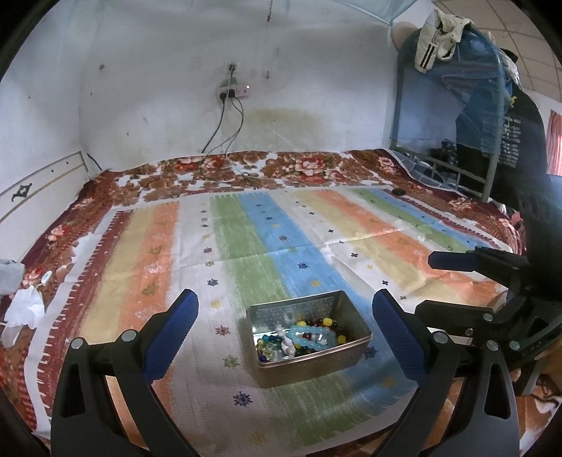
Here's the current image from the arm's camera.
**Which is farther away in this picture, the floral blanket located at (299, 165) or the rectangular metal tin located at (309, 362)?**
The floral blanket

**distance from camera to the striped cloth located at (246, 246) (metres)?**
0.509 m

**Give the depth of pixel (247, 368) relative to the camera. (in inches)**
9.6 in

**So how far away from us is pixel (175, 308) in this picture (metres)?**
0.085 m

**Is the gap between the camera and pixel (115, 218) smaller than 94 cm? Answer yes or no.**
Yes

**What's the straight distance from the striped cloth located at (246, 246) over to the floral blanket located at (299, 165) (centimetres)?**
74.0 cm

